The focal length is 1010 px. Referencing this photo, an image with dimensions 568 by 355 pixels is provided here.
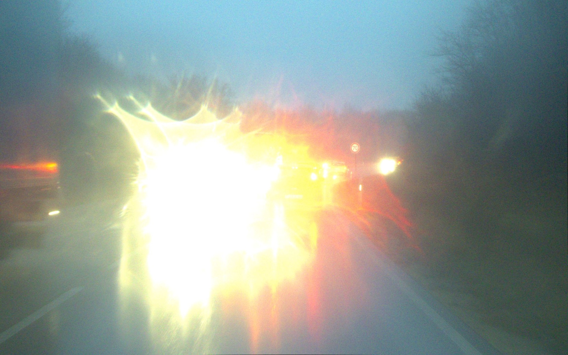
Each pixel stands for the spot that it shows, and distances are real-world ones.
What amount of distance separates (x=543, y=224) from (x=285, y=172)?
7232 millimetres

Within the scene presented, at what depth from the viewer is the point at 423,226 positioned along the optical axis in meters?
21.7

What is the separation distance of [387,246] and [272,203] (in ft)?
33.5

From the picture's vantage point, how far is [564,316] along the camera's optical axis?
9595mm

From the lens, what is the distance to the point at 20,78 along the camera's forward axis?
11.9 meters

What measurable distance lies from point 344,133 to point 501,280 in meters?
61.4

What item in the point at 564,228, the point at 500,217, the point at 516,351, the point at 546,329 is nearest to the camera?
the point at 516,351

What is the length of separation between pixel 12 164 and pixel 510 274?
630 cm

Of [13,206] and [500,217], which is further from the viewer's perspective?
[500,217]

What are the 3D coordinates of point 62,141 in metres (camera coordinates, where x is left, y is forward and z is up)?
(3.14, 14.48, 0.46)

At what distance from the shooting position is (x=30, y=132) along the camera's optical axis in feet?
41.5

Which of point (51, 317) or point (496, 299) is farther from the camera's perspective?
point (496, 299)

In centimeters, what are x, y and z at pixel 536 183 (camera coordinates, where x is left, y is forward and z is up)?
(-745, 2965, -29)

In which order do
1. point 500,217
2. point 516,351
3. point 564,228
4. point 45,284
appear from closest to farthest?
point 516,351 < point 45,284 < point 564,228 < point 500,217

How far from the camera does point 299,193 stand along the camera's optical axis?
2868cm

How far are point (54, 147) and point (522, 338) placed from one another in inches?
287

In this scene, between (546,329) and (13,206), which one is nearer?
(546,329)

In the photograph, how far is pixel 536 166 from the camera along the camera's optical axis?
1106 inches

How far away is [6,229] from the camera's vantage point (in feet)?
40.0

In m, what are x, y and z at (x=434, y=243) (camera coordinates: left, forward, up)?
(-2.79, 18.64, -1.27)

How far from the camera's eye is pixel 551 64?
103ft

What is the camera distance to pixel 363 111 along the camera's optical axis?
73.2 m

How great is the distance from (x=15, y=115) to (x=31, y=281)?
2.03 meters
